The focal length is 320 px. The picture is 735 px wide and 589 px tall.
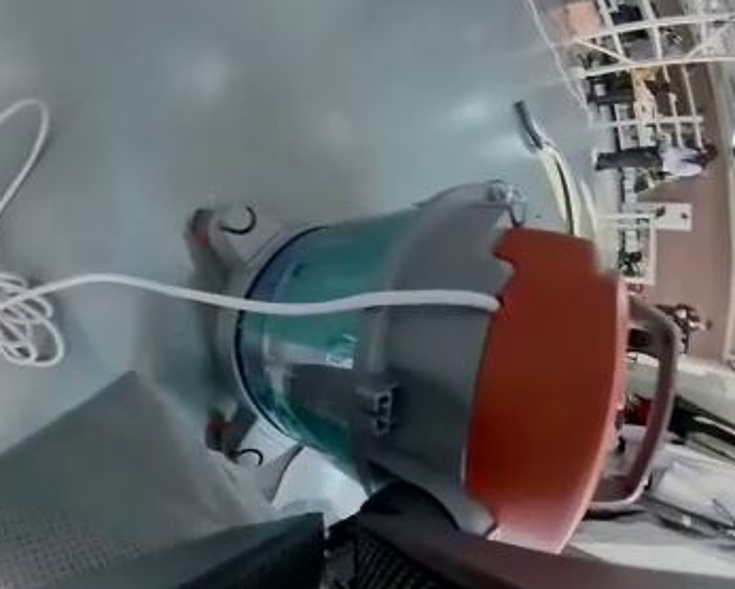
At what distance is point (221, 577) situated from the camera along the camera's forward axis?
46mm

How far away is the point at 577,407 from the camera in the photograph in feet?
0.40

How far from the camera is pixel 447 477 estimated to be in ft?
0.49

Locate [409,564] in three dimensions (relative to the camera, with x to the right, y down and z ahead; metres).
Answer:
(0.012, 0.065, 0.061)

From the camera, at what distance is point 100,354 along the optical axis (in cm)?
30.8

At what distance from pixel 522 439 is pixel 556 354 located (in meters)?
0.04

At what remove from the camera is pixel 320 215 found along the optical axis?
0.55 meters

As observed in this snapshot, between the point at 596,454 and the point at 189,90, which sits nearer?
the point at 596,454

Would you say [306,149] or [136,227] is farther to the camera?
[306,149]

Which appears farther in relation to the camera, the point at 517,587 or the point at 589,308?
the point at 589,308

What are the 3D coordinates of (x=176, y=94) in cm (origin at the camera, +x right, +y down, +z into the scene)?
(-26.4, -30.4, 40.3)

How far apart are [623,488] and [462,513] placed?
13.8 cm

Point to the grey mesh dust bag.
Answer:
(56,482)

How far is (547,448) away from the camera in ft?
0.41

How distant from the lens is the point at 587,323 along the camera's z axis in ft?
0.43

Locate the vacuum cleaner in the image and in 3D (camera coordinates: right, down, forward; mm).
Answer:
(450, 386), at (43, 46, 157)

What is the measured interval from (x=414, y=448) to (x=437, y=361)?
5.3 centimetres

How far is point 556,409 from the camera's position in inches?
4.98

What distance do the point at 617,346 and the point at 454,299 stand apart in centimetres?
7.7
